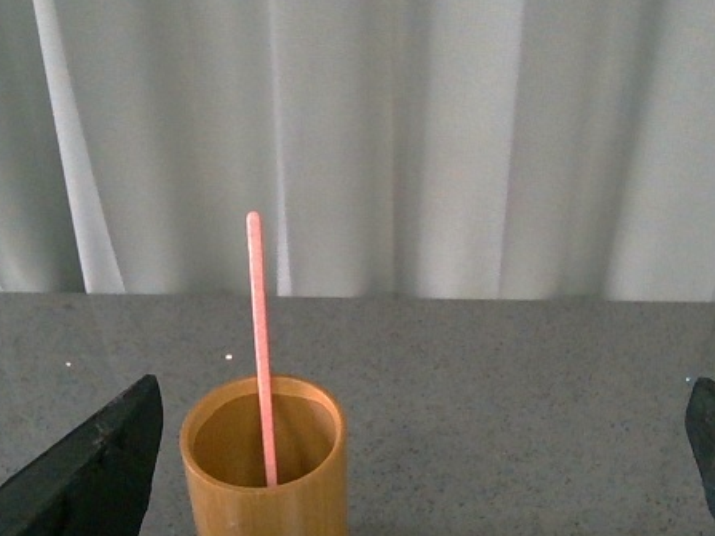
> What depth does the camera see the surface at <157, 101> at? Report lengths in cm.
The camera is 55.6 cm from the surface at <157, 101>.
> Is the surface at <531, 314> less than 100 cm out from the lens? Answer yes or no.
yes
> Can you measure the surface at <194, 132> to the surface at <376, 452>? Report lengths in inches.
Around 13.1 in, point to point.
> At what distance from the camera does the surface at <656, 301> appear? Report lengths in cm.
Somewhere near 63.8 cm.
